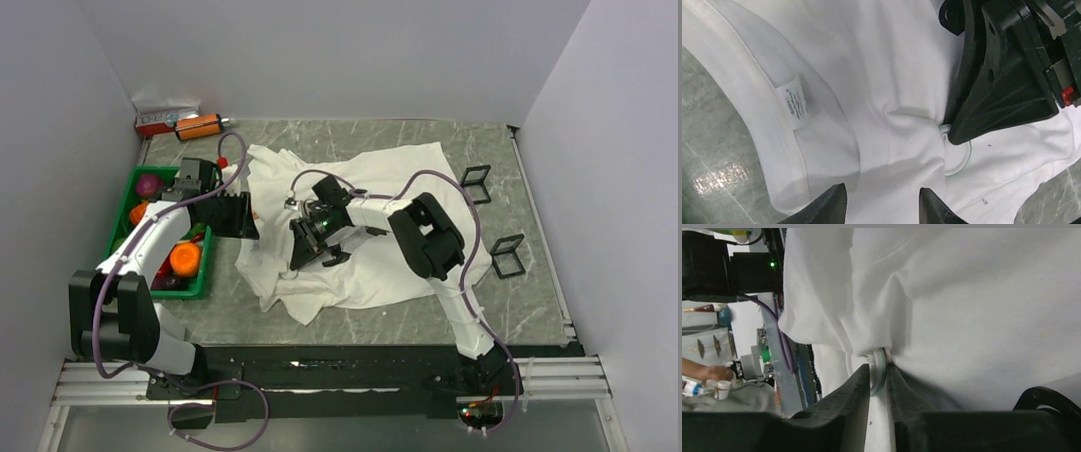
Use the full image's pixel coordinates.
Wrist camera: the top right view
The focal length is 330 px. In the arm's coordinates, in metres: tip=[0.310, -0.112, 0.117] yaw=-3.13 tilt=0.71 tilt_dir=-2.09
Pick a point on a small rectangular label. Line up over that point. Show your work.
Small rectangular label: pixel (792, 104)
Where the gripper would land: (830, 139)
Error right in the image ≈ -0.026 m
Error up in the image ≈ 0.027 m
Image right, in the arm's axes = (cos(yaw), sin(yaw)) = (cos(-3.13), sin(-3.13)) = (-1.000, -0.012)
Image up, in the arm's axes = (-sin(yaw), cos(yaw)) = (0.012, -1.000)
Move = error right × image right + error up × image up = -0.026 × (-1.000, -0.012) + 0.027 × (0.012, -1.000) = (0.026, -0.027) m
Goal = tip + move = (0.310, -0.112) + (0.026, -0.027) = (0.336, -0.139) m
Length of the move = √(0.026² + (-0.027)²) = 0.037 m
Lined up already (within 0.02 m)? 0.037 ≥ 0.02, so no
